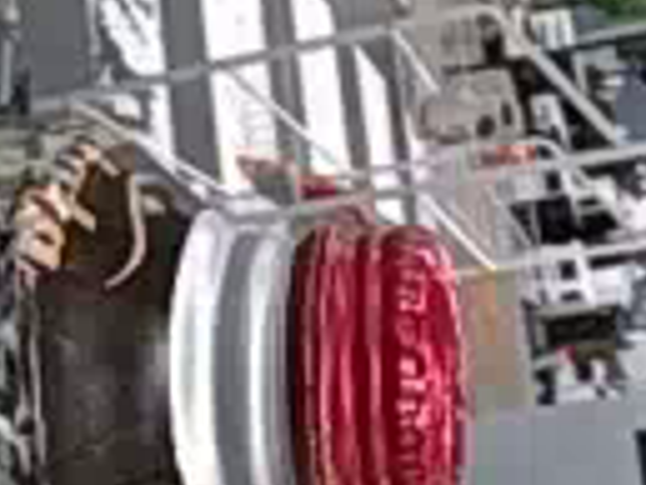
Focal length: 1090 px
i need the depth for point column 87, row 7
(in m)
2.77 m
If I'm looking through this camera, how far away is point column 7, row 22 in m?
2.72 m
Using depth, how far is point column 533, row 447 from point column 297, row 12 in m?
3.02 m
What is the distance between the camera and point column 297, row 12 in m?
4.77 m
Point column 87, row 7 to point column 7, row 22, how far in m?
0.19 m
How much distance separates the camera from point column 533, row 447 in m?
2.13 m
